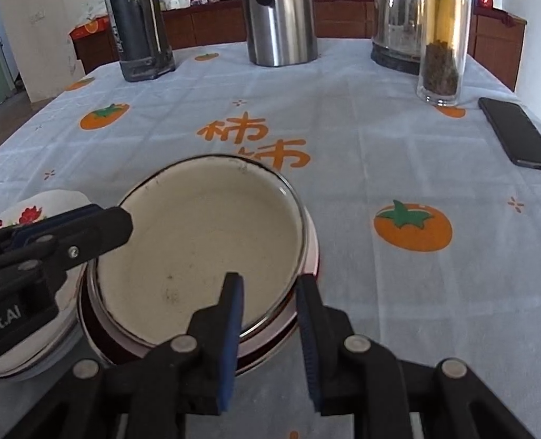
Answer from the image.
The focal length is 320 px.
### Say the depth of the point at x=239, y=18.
1920mm

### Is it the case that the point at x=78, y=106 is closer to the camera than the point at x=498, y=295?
no

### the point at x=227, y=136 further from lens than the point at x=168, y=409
yes

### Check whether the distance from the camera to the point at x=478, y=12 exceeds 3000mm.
no

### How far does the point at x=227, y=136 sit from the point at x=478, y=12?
2274mm

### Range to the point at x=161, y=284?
154mm

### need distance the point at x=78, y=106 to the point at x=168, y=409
640mm

